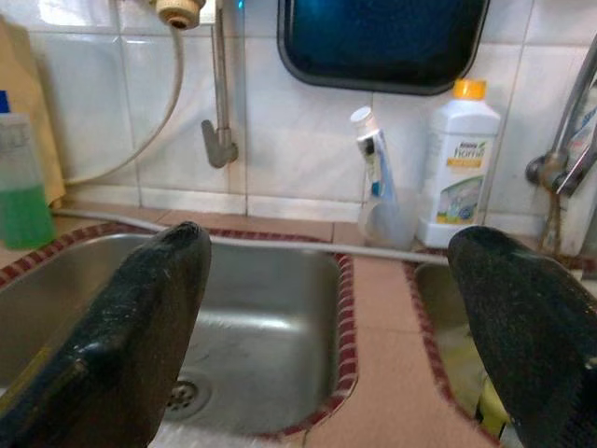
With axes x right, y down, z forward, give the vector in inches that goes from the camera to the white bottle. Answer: (8.5, -4.7, 18.6)
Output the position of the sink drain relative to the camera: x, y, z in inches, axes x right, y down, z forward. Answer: (-5.4, 9.0, 19.4)
